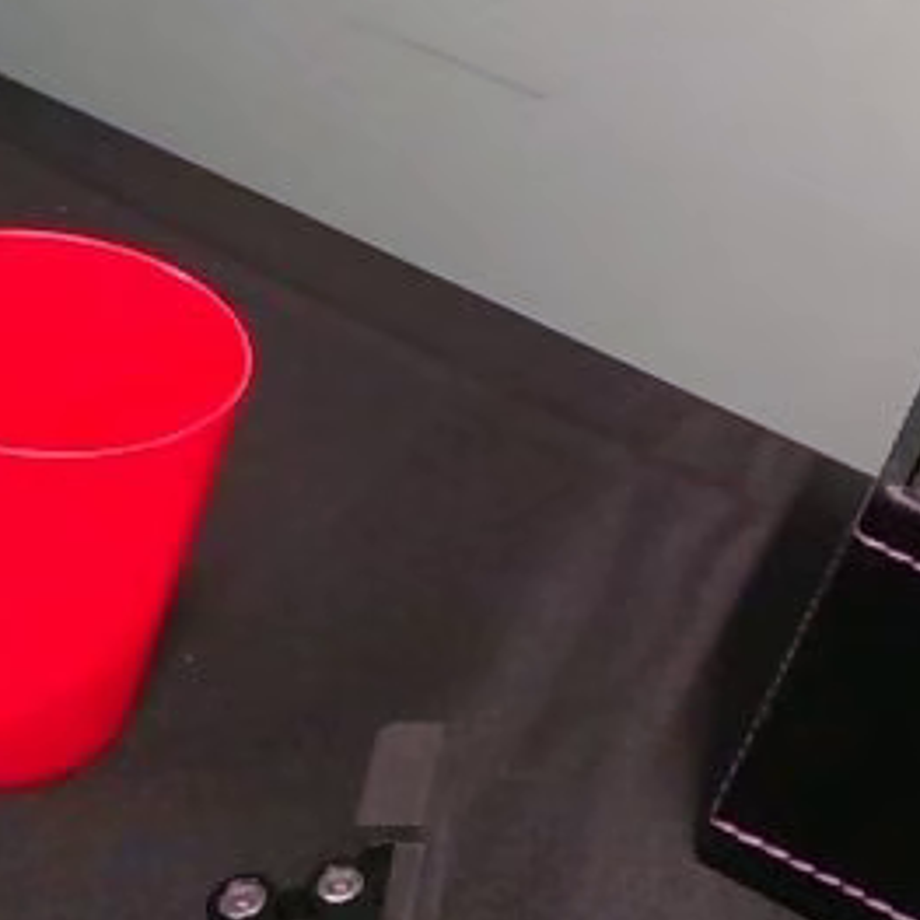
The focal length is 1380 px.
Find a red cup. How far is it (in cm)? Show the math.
Location: (33, 390)
Opposite edges: (17, 230), (92, 757)
Apparent size = √((92 - 17)² + (757 - 230)²) = 532 px
True size ≈ 9.4 cm
Distance = focal length · true size / apparent size = 1380 · 9.4 / 532 = 24.4 cm
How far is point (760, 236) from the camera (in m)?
0.71
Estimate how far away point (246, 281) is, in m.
0.40
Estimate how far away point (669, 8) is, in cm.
68.1
